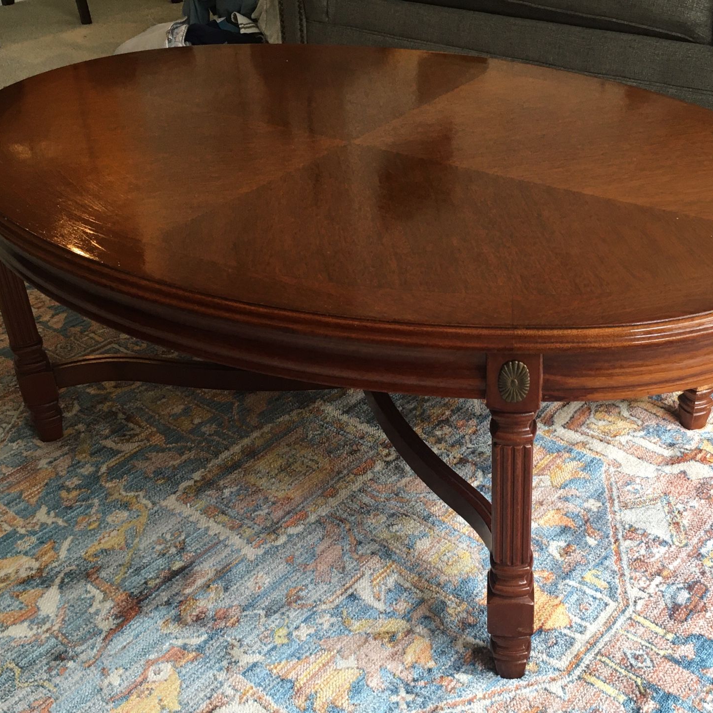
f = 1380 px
> Can you tell how far the turned table leg foot at 512,509 is from the camera? Use a full sentence.
The depth of the turned table leg foot at 512,509 is 1.55 meters.
> How long does the turned table leg foot at 512,509 measure from end to end? Use a full sentence.
Judging from the image, the turned table leg foot at 512,509 is about 0.36 meters long.
